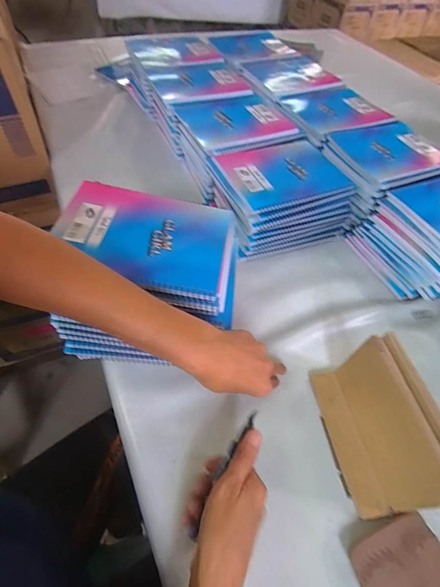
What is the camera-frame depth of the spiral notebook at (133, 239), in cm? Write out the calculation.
Edge pixels: (54, 227), (231, 265)
Real span across the line of sight ≈ 21.7 cm
Span in pixels = √((231 − 54)² + (265 − 227)²) = 181 px
Focal length ≈ 310 px
Depth = focal length × real span ÷ span in pixels = 310 × 21.7 ÷ 181 = 37.2 cm
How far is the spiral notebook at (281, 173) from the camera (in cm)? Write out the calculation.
Edge pixels: (210, 158), (353, 188)
Real span across the line of sight ≈ 24.8 cm
Span in pixels = √((353 − 210)² + (188 − 158)²) = 146 px
Depth = focal length × real span ÷ span in pixels = 310 × 24.8 ÷ 146 = 52.7 cm
